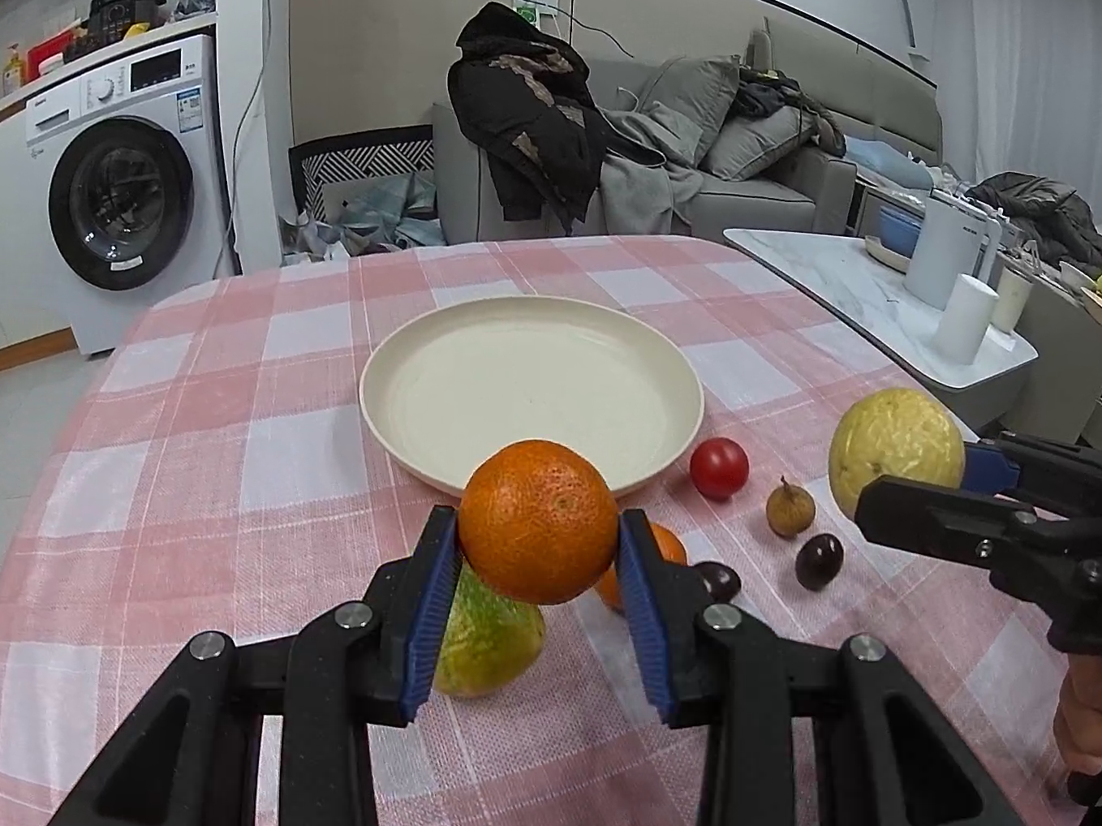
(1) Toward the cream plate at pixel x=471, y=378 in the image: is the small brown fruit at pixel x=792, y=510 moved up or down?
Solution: up
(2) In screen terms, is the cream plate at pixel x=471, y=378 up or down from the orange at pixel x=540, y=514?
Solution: up
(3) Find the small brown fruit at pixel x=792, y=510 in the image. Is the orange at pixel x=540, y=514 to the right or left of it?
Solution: left
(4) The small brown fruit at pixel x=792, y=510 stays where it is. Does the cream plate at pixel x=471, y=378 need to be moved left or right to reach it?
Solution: right
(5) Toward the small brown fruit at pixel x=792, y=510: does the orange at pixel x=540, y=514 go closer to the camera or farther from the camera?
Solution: farther
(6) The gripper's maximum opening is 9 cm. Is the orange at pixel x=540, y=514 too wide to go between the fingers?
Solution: no
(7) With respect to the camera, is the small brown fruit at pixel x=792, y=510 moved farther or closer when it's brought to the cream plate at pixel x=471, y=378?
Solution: farther
